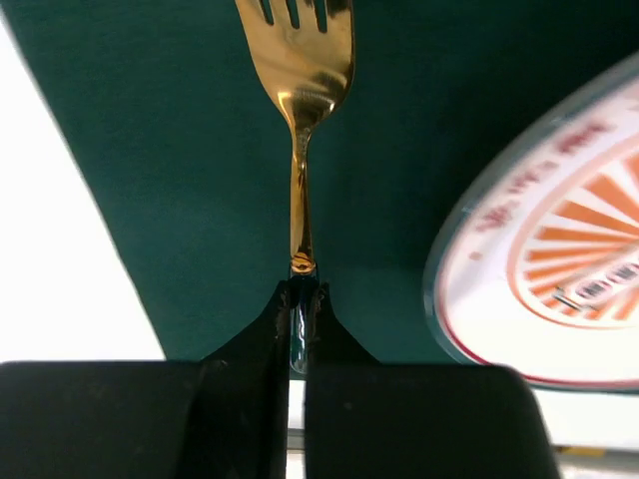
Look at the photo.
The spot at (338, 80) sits 108mm from the camera.
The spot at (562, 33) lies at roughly 104mm from the camera.
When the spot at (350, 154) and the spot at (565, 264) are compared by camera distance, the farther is the spot at (565, 264).
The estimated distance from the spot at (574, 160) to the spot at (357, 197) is 72mm.
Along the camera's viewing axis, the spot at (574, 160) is 125mm out.
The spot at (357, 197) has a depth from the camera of 150mm.
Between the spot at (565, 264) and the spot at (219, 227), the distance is 148mm.
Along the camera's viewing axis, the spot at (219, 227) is 165mm out.
